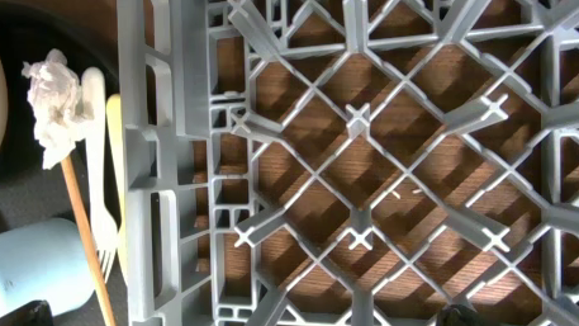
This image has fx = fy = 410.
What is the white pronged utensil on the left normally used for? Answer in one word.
Eating
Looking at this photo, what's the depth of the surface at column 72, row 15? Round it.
Roughly 31 cm.
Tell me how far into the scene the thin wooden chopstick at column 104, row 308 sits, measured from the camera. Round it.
Roughly 29 cm.
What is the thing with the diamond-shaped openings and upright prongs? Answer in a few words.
A grey plastic rack
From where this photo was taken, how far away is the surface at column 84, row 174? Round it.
Roughly 30 cm.
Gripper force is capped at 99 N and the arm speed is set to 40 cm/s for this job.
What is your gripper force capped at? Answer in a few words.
99 N
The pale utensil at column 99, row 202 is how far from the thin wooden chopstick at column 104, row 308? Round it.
Roughly 8 cm.
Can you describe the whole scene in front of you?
A grey plastic rack with a diamond lattice base and upright prongs fills most of the view, resting above a brown wooden surface. To its left, on a dark surface, are a white fork, a thin wooden stick, a yellow item, a crumpled white piece and a pale blue rounded object.
